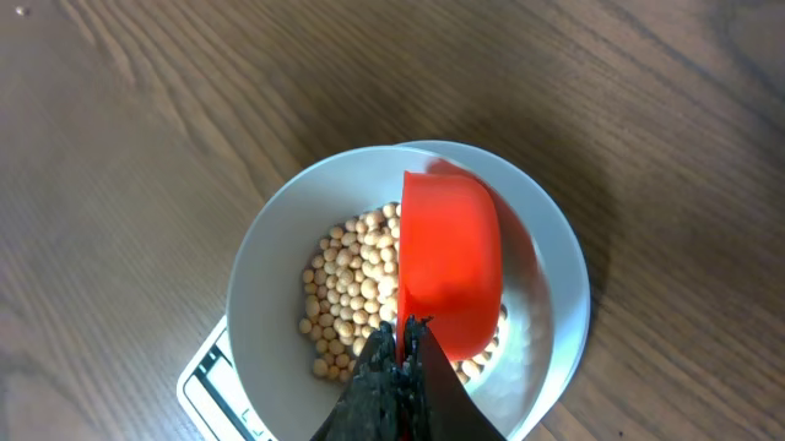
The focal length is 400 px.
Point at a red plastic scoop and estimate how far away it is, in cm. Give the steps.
Pixel: (450, 240)
Edge pixels: (399, 266), (501, 266)
Size in the image = 501 - 399 = 102 px
Real size ≈ 2.9 cm
Distance from the camera = focal length · real size / size in the image = 400 · 2.9 / 102 = 11.4 cm
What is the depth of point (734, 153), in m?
0.194
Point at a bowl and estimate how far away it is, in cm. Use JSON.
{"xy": [350, 183], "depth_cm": 17.2}
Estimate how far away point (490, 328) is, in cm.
11.5
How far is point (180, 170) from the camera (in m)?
0.277
